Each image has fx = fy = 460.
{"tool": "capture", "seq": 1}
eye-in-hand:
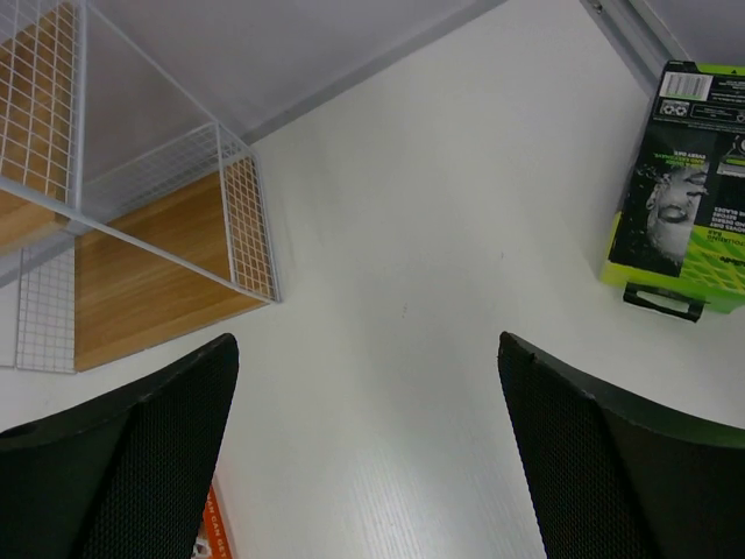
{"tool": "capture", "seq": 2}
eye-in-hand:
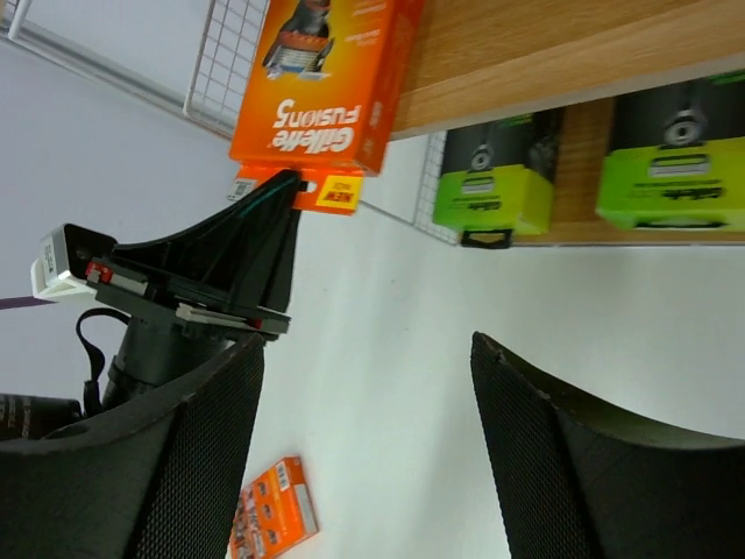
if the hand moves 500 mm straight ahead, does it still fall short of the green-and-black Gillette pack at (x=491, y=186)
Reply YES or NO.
NO.
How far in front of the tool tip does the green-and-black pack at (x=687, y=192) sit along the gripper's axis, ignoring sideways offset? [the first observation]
188 mm.
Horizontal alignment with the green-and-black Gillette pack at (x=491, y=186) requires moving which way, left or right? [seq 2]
Right.
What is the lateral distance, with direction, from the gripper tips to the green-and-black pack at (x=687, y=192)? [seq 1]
Right: 242 mm.
